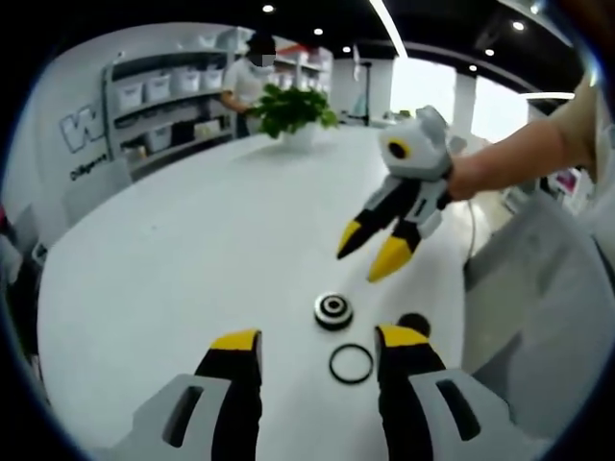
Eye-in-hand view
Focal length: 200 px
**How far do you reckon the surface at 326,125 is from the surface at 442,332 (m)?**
~0.801 m.

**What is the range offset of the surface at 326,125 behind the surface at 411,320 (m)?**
~0.557 m.

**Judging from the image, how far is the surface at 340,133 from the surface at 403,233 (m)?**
~1.223 m.

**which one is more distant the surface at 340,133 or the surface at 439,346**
The surface at 340,133.

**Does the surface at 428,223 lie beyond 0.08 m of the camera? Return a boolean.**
True

